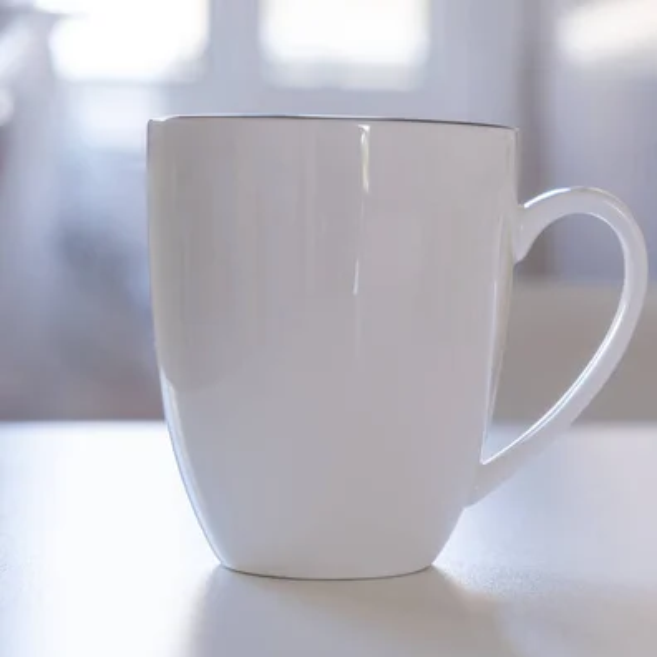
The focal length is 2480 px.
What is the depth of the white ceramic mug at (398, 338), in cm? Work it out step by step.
Edges: (150, 291), (646, 291)
Real size ≈ 11.5 cm
Apparent size = 646 − 150 = 496 px
Distance = focal length × real size ÷ apparent size = 2480 × 11.5 ÷ 496 = 57.5 cm
